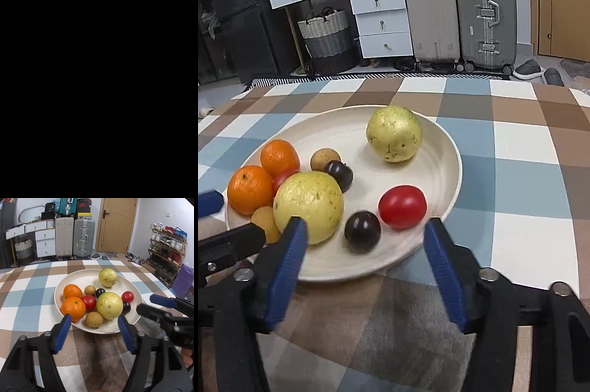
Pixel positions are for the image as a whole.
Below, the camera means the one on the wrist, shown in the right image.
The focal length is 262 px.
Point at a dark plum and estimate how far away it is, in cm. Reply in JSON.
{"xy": [362, 231], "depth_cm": 16.3}
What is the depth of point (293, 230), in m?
0.11
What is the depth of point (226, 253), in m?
0.11
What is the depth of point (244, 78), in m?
2.18
